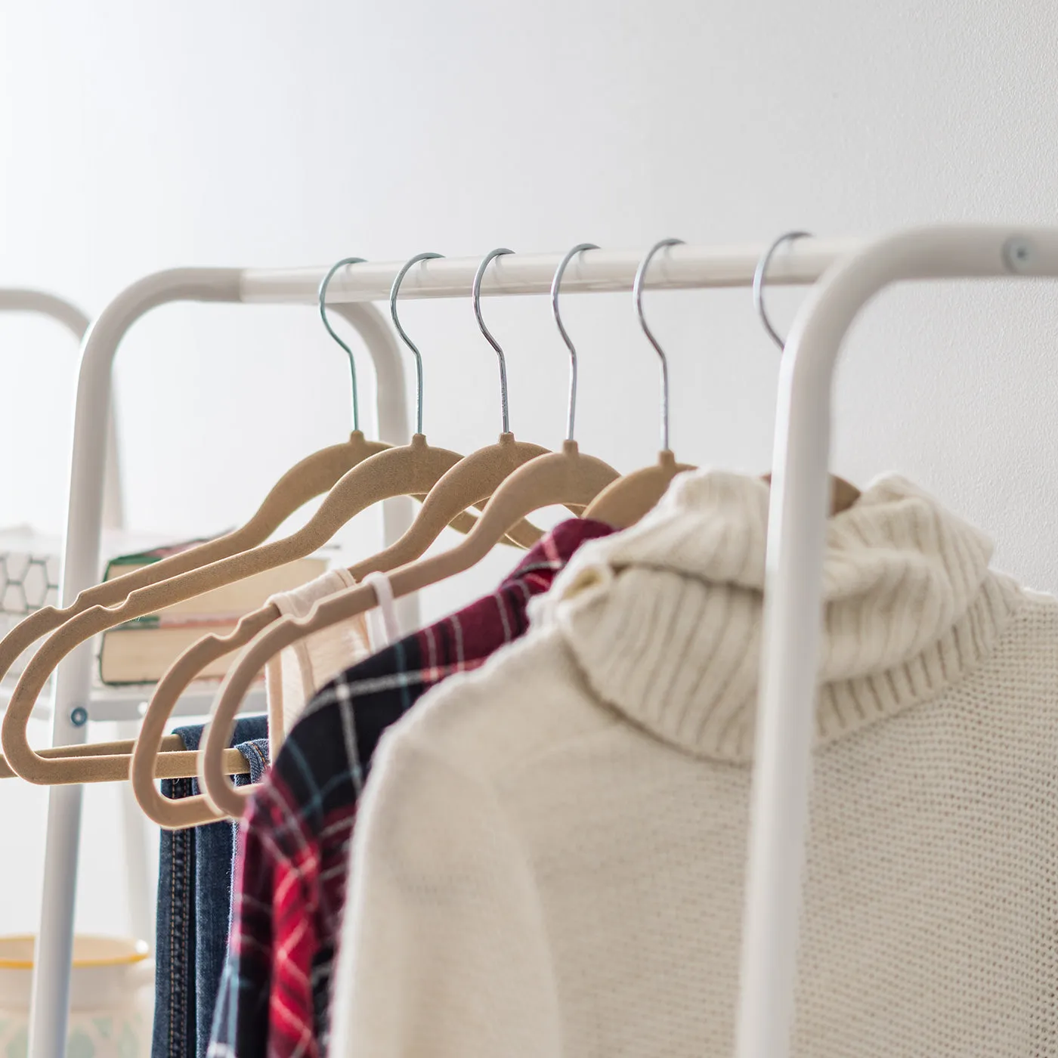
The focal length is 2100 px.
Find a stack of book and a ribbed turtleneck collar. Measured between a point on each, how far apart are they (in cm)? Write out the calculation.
Stack of book: at (188, 618), depth ≈ 156.5 cm
Ribbed turtleneck collar: at (713, 602), depth ≈ 90.7 cm
Offset across the image ≈ 33.5 cm
Depth offset = 156.5 − 90.7 = 65.8 cm
Distance = √(offset across the image² + depth offset²) = √(33.5² + 65.8²) = 73.8 cm
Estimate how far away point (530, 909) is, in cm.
85.6
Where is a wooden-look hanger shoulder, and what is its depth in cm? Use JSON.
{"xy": [213, 648], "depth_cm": 99.8}
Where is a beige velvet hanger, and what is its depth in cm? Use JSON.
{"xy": [410, 578], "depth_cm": 98.8}
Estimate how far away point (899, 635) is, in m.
0.929
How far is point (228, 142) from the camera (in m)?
2.295
